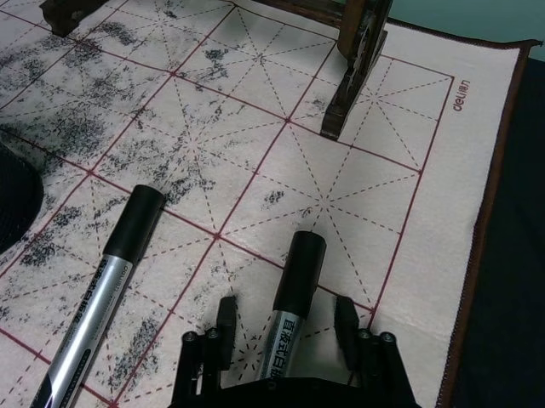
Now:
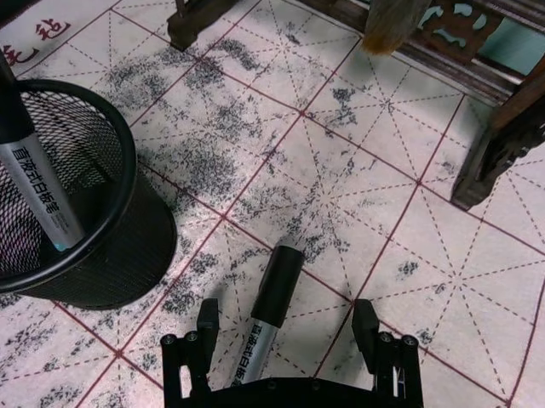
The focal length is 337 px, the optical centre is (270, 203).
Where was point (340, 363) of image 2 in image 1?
[200, 293]
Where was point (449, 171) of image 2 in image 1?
[319, 107]
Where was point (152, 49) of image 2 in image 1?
[33, 38]
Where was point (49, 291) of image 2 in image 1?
out of view
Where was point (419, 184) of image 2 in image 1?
[288, 121]
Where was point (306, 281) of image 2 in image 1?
[169, 221]
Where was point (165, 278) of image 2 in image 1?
[27, 234]
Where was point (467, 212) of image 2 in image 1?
[337, 140]
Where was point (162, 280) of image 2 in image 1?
[23, 237]
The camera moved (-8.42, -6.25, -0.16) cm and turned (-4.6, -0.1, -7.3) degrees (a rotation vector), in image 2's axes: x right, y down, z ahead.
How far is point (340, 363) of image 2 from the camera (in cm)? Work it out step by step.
In image 1: (200, 293)
Lens distortion: small
Without the rotation = (200, 293) rotated by (4.6, 0.1, 7.3) degrees = (193, 255)
Parallax in x = 193 − 340 = -147 px
Pixels from centre = 193 − 270 = -77 px
Depth = (focal length × move right − pixels from centre × move ahead) / parallax = (337 × (-8.42) − (-77) × (-0.16)) / (-147) = (-2837.54 − 12.32) / (-147) = -2849.86 / (-147) = 19.4 cm
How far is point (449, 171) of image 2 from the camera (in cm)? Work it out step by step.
In image 1: (319, 107)
Lens distortion: small
Without the rotation = (319, 107) rotated by (4.6, 0.1, 7.3) degrees = (335, 84)
Parallax in x = 335 − 449 = -114 px
Pixels from centre = 335 − 270 = 65 px
Depth = (focal length × move right − pixels from centre × move ahead) / parallax = (337 × (-8.42) − 65 × (-0.16)) / (-114) = (-2837.54 − (-10.4)) / (-114) = -2827.14 / (-114) = 24.8 cm
